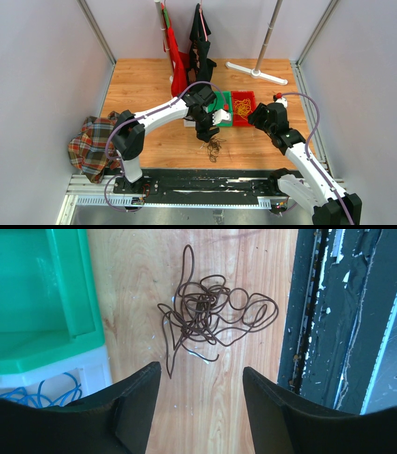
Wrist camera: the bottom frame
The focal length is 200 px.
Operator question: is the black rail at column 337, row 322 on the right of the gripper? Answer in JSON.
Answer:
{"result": true}
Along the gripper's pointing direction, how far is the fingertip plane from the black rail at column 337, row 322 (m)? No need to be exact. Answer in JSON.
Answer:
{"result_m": 0.11}
